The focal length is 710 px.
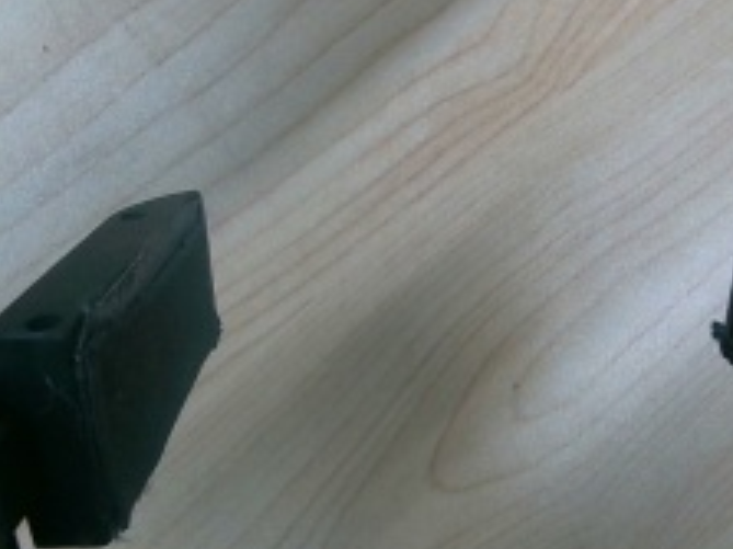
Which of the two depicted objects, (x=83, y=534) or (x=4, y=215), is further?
(x=4, y=215)

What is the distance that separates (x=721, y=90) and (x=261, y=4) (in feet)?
0.319

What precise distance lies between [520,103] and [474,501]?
0.265 ft

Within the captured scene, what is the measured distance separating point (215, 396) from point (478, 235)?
6.0 centimetres

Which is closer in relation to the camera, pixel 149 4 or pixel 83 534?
pixel 83 534

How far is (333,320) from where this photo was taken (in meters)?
0.142

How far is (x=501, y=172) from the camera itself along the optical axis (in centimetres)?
14.3

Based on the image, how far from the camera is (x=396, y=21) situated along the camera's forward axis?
144 millimetres

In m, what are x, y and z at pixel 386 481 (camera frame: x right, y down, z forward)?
(0.004, 0.041, 0.141)

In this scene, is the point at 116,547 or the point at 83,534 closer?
the point at 83,534

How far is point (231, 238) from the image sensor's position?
0.142 meters

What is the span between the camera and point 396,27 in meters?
0.144

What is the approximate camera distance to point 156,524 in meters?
0.140

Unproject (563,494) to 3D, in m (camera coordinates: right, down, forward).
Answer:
(0.040, 0.044, 0.141)

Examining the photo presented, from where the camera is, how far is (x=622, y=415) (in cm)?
14.2

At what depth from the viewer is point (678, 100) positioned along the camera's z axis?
0.144 meters

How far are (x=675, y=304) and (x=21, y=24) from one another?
0.142 m

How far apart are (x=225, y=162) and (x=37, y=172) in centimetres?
3.6

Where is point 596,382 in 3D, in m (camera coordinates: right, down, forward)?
(0.047, 0.022, 0.142)

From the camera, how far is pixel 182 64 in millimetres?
143

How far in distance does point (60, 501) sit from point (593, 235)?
10.7 centimetres
